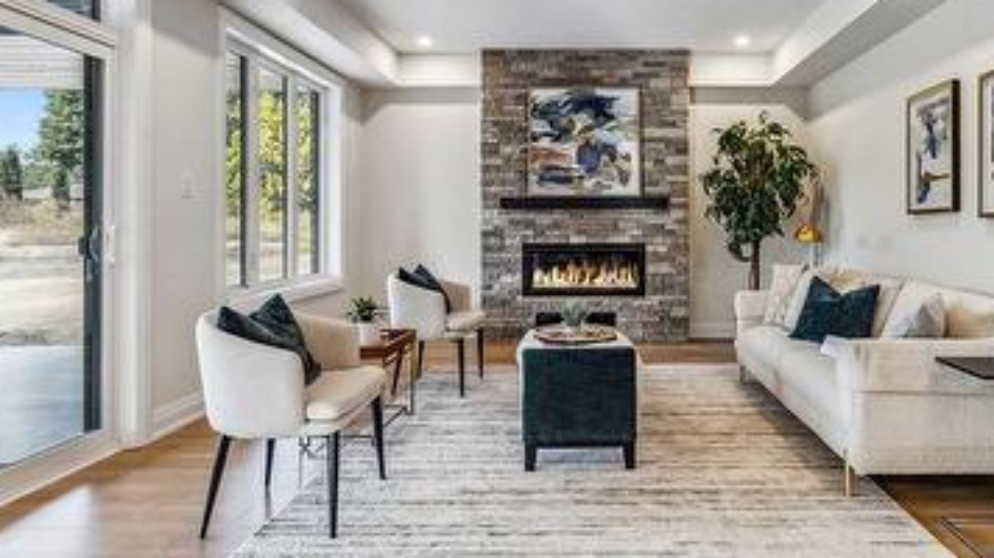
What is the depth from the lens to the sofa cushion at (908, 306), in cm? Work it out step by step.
Edge pixels: (883, 323), (945, 323)
True size parallel to the image plane ≈ 31.0 cm
Size in pixels = 945 - 883 = 62 px
Focal length ≈ 710 px
Distance = focal length * true size / size in pixels = 710 * 31.0 / 62 = 355.0 cm
